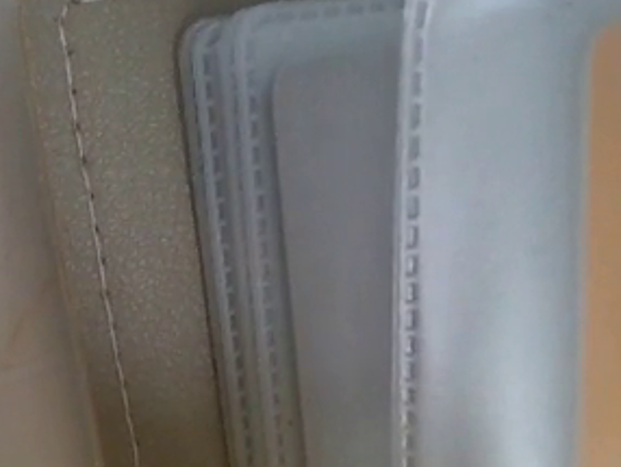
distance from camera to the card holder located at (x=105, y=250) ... 7.9 cm
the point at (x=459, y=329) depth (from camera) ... 7.7 cm
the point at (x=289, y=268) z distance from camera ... 8.1 cm
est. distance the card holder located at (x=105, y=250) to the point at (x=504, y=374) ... 3.8 cm
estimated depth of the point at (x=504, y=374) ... 7.8 cm
